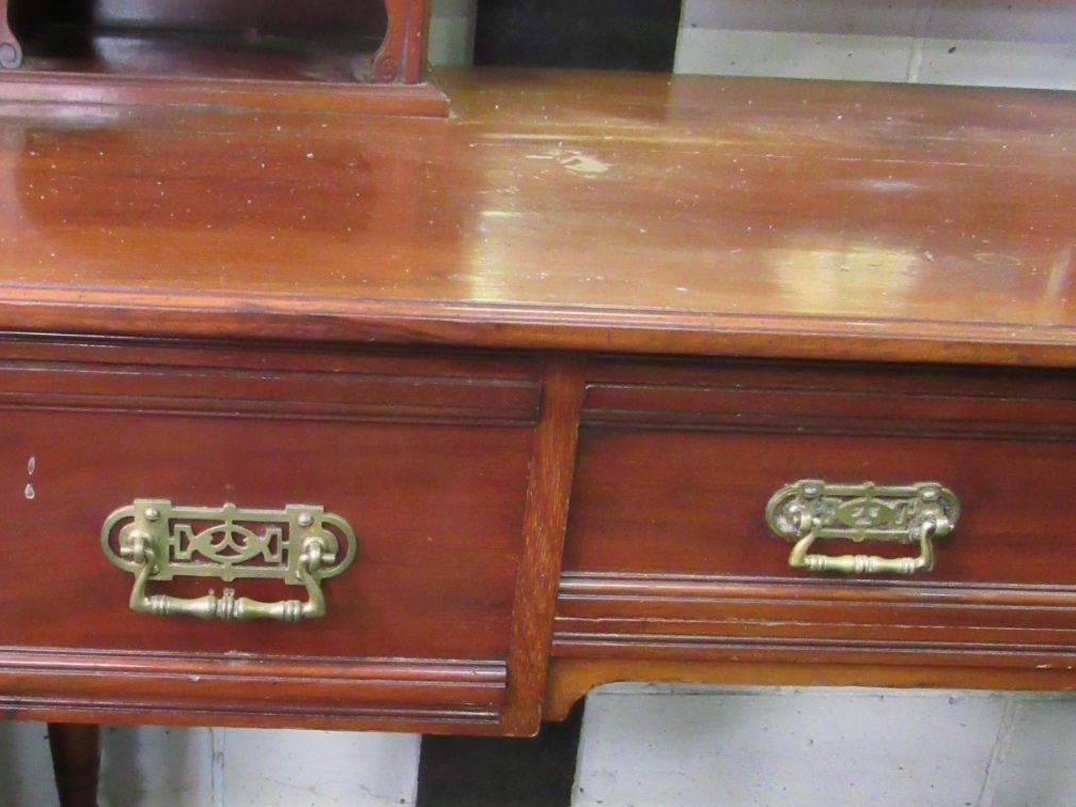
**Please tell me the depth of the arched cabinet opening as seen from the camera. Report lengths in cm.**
123.7 cm

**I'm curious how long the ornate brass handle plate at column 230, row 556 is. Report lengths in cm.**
10.7 cm

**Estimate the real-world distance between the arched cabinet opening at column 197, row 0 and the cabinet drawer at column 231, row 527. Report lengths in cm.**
54.5 cm

